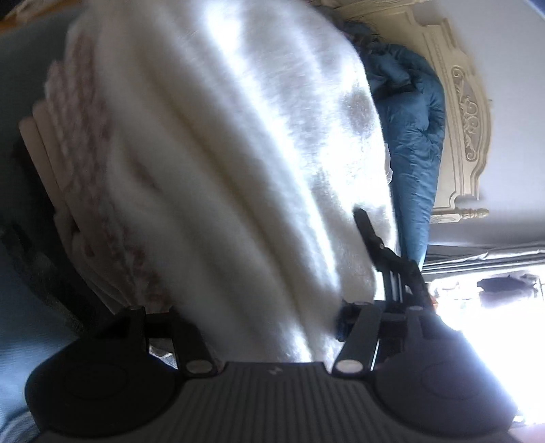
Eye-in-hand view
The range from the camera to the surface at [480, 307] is 2.06 meters.
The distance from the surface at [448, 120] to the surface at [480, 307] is 2.11 meters.
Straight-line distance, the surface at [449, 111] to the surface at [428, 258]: 1.20 meters.
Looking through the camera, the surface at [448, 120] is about 1.28 meters away.
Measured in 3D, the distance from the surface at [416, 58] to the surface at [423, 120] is 0.40 meters.
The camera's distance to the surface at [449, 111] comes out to 1.24 meters.
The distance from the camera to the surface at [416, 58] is 1.04 meters.
